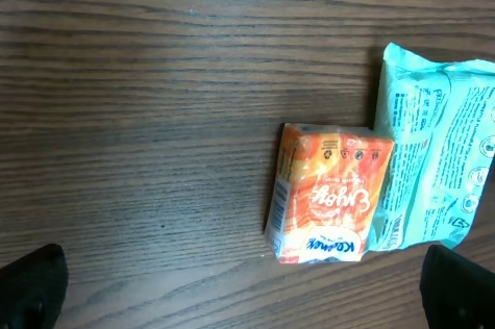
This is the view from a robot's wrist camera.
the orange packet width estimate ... 55 mm
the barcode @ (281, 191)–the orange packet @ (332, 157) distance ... 32 mm
